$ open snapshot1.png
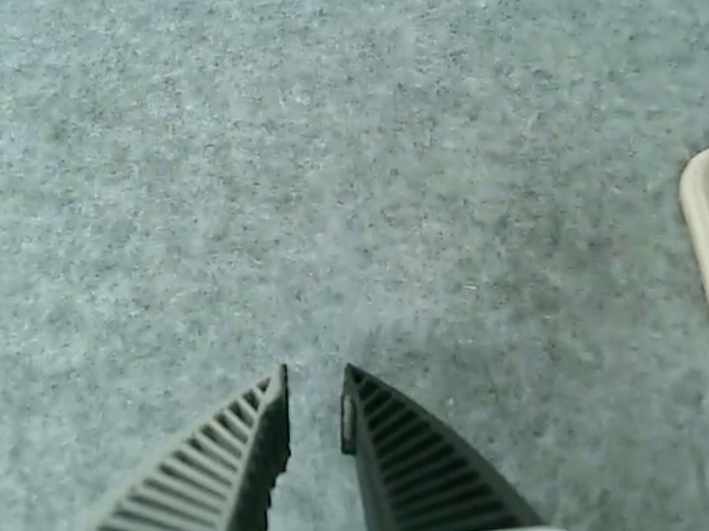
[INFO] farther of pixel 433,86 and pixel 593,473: pixel 433,86
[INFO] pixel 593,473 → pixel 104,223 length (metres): 0.157
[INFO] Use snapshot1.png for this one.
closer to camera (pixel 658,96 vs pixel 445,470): pixel 445,470
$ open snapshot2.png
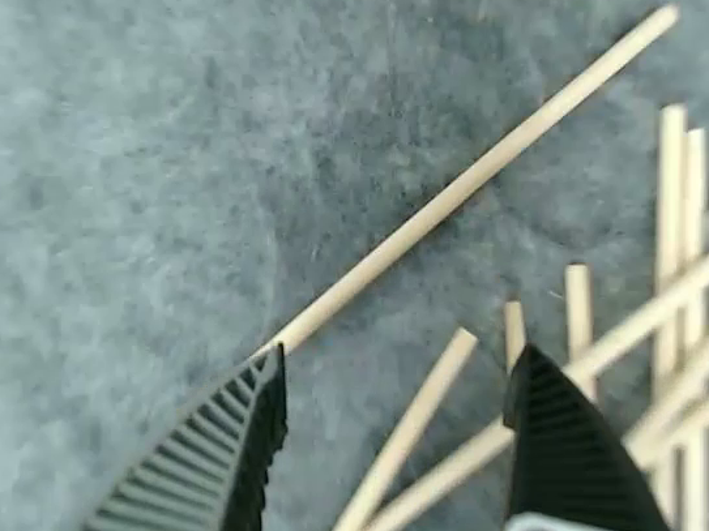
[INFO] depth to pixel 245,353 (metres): 0.157
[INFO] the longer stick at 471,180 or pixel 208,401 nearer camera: pixel 208,401
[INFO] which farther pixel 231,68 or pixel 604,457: pixel 231,68
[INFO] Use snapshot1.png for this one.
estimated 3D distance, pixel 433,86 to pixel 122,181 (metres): 0.103
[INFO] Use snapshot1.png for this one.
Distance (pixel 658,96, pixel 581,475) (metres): 0.120
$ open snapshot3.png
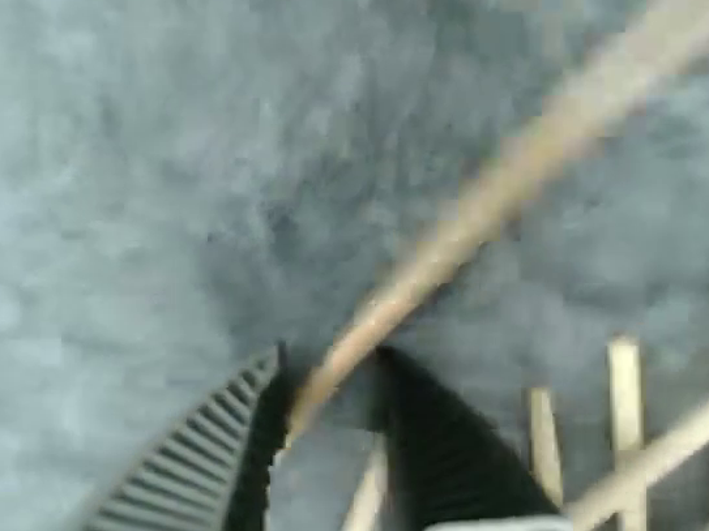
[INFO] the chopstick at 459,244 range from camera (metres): 0.110
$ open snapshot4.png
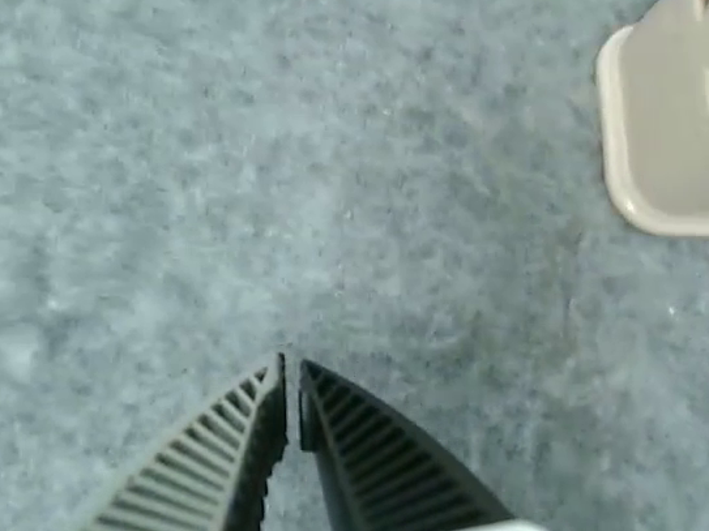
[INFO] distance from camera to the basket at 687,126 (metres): 0.164
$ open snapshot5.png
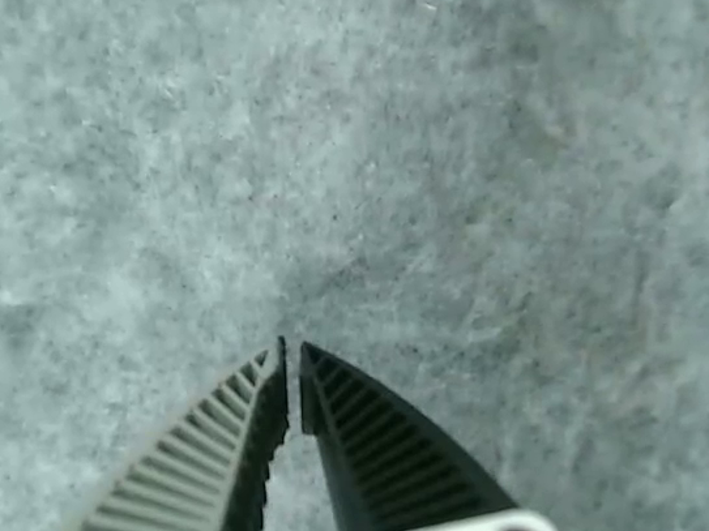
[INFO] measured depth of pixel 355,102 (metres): 0.124
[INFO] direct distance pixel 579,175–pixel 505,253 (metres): 0.023
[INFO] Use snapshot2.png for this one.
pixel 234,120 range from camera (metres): 0.154
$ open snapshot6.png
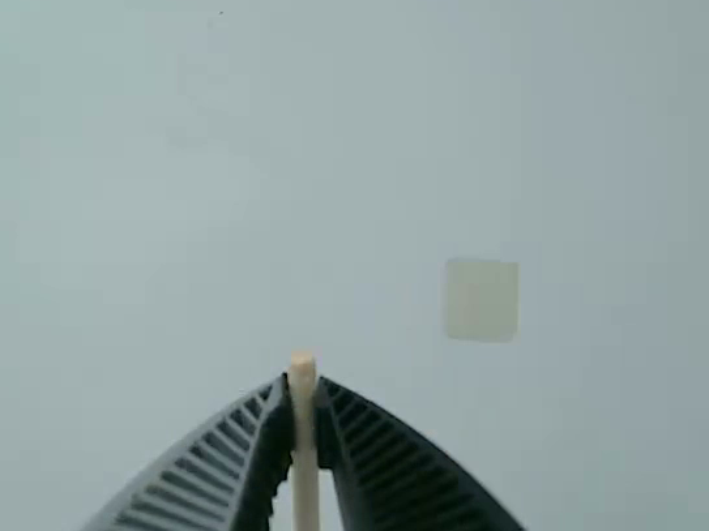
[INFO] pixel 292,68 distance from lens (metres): 0.366
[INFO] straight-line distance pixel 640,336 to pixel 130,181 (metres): 0.324
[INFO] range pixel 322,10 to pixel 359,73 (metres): 0.044
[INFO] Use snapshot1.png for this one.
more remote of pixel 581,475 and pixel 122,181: pixel 122,181
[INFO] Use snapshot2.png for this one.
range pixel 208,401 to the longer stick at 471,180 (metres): 0.087
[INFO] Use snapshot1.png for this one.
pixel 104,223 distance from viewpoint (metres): 0.183
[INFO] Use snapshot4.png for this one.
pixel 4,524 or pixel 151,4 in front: pixel 4,524
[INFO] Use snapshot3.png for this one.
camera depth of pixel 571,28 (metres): 0.104
